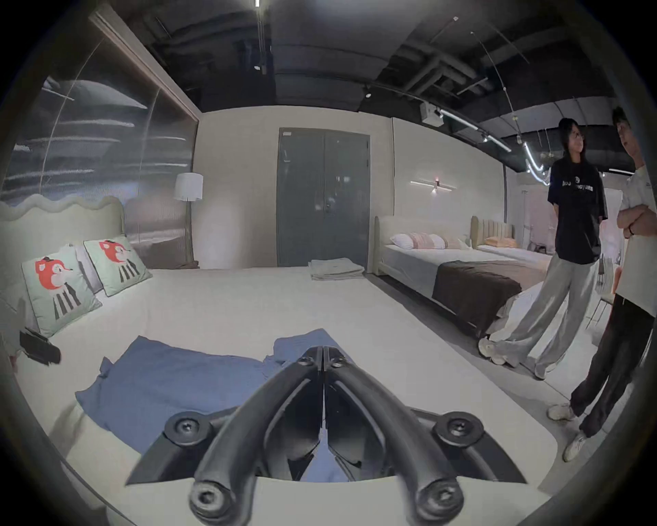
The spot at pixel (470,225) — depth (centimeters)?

~338.7 cm

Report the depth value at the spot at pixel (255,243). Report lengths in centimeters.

~274.3 cm

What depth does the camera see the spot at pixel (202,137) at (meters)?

~2.215 m

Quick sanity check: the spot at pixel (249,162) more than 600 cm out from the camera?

nope

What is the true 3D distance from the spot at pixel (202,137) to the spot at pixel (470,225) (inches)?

~208.2 in

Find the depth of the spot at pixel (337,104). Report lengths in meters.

~2.393 m

